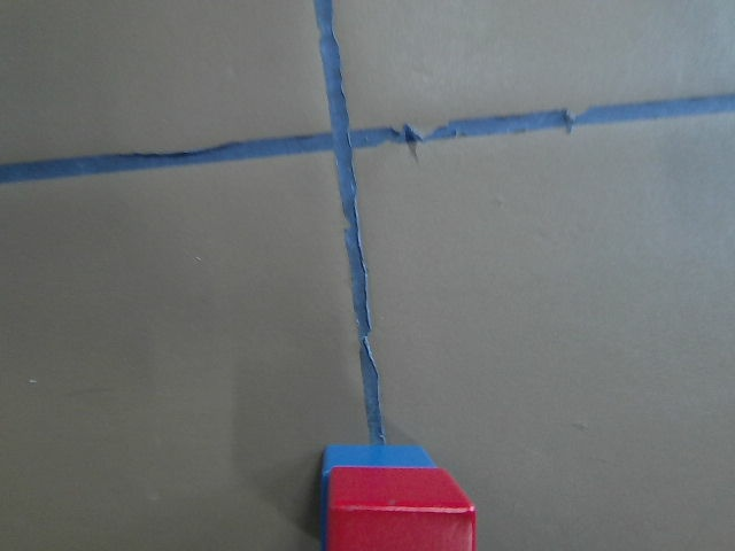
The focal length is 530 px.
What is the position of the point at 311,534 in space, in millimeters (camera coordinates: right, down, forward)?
(-30, 139, 289)

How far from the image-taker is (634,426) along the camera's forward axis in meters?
0.310

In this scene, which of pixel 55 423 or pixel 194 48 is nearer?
pixel 55 423

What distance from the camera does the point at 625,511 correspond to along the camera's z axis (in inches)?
11.95

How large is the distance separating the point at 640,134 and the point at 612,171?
31 mm

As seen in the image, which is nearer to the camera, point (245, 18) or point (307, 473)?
point (307, 473)

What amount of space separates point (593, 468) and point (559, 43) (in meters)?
0.258

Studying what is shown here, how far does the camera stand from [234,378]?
0.295 meters

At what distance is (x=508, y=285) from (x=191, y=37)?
0.236 m

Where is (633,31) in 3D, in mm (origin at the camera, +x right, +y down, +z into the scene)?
(168, -157, 338)

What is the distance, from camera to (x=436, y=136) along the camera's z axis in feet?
1.047

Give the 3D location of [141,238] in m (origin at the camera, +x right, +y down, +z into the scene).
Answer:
(-0.126, -0.023, 0.299)

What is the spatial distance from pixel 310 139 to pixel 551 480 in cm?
23.9

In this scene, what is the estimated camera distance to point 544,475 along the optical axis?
0.302 m

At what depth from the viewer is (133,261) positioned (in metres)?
0.297

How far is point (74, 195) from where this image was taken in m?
0.298

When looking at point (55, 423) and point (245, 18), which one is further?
point (245, 18)

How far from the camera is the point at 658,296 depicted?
1.049 ft

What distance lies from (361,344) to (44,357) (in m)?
0.172

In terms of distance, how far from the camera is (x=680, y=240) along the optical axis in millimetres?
325

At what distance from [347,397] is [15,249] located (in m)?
0.200
